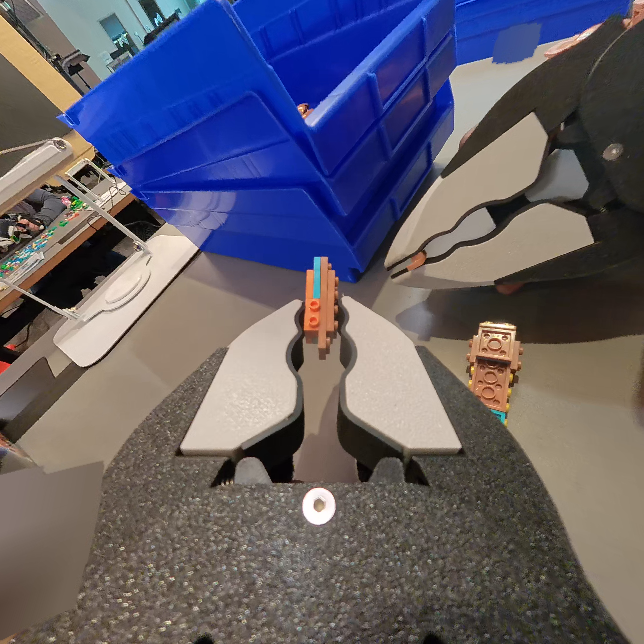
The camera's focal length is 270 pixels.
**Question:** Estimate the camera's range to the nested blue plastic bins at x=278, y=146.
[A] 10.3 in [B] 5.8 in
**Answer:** B

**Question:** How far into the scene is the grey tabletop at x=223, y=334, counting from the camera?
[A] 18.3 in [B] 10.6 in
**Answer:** B

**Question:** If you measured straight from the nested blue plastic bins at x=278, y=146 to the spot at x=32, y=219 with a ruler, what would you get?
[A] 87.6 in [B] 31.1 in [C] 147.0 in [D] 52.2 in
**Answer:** A

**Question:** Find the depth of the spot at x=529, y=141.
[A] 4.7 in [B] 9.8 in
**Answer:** A

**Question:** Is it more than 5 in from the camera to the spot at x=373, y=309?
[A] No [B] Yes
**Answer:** B

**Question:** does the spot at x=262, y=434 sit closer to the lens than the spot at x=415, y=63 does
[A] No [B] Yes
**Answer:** B

